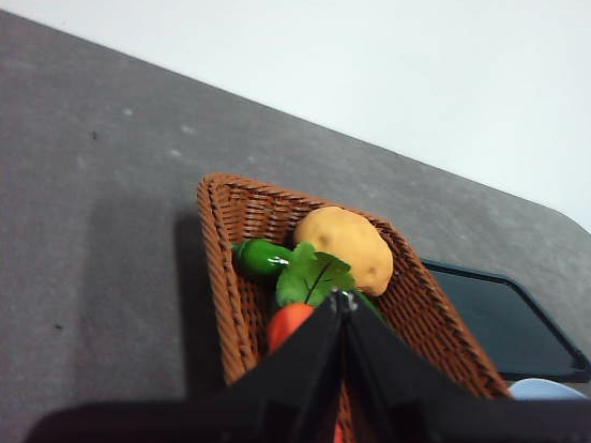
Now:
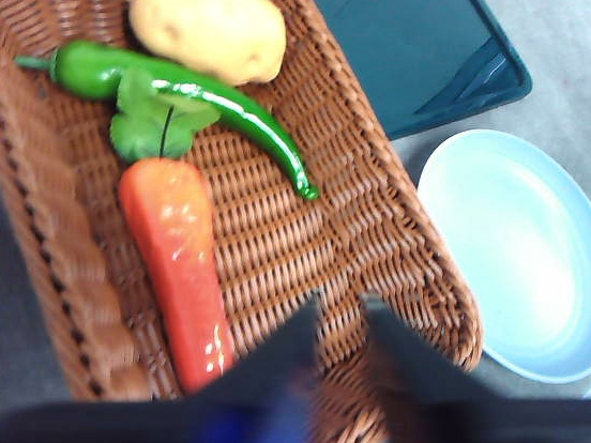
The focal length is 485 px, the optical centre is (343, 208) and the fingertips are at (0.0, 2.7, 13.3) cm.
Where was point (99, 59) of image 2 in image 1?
[271, 250]
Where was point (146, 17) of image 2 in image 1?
[308, 230]
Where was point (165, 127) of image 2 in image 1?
[311, 289]
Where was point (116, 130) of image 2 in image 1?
[280, 284]
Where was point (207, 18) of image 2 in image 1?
[348, 236]
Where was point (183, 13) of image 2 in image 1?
[333, 230]
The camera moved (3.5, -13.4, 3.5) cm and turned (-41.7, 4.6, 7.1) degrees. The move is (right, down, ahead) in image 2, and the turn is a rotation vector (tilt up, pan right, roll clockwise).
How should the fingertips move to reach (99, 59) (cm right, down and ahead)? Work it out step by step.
In image 1: (271, 250)
Lens distortion: small
Corrected for the turn = (271, 250) rotated by (41.7, -4.6, -7.1) degrees = (187, -141)
Disparity in y = -141 − 59 = -200 px
Pixels from centre = -141 − 208 = -349 px
Depth = (focal length × move down − pixels from centre × move ahead) / disparity = (485 × (-13.4) − (-349) × 3.5) / (-200) = (-6499 − (-1221.5)) / (-200) = -5277.5 / (-200) = 26.4 cm
Right of the camera = (x − centre x) × depth / focal length = (99 − 343) × 26.4 / 485 = -13.3 cm
Down from the camera = (y − centre y) × depth / focal length = (59 − 208) × 26.4 / 485 = -8.1 cm
Offset = (right, down, depth) − fingertips = (-13.3, -8.1, 26.4) − (0.0, 2.7, 13.3) = (-13.3, -10.8, 13.1) cm
Is that point where the fingertips would close? no
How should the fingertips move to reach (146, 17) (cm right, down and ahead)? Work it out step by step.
In image 1: (308, 230)
Lens distortion: small
Corrected for the turn = (308, 230) rotated by (41.7, -4.6, -7.1) degrees = (228, -178)
Disparity in y = -178 − 17 = -195 px
Pixels from centre = -178 − 208 = -386 px
Depth = (focal length × move down − pixels from centre × move ahead) / disparity = (485 × (-13.4) − (-386) × 3.5) / (-195) = (-6499 − (-1351)) / (-195) = -5148 / (-195) = 26.4 cm
Right of the camera ≈ -10.6 cm
Down from the camera ≈ -10.3 cm
Offset = (right, down, depth) − fingertips = (-10.6, -10.3, 26.4) − (0.0, 2.7, 13.3) = (-10.6, -13.0, 13.1) cm
Is that point where the fingertips would close? no
